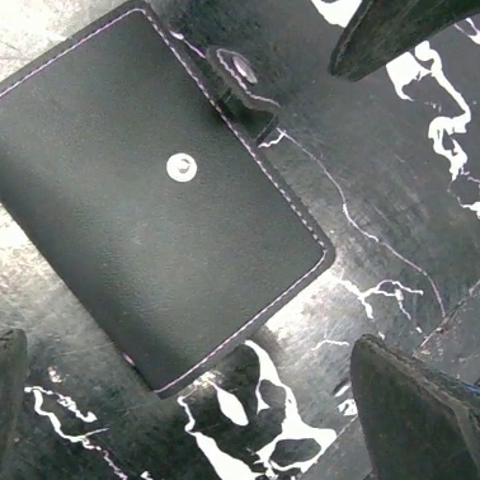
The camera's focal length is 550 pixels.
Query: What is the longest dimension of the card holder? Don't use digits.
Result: ten centimetres
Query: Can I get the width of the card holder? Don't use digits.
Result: seven centimetres
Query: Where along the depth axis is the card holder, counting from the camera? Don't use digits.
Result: sixteen centimetres
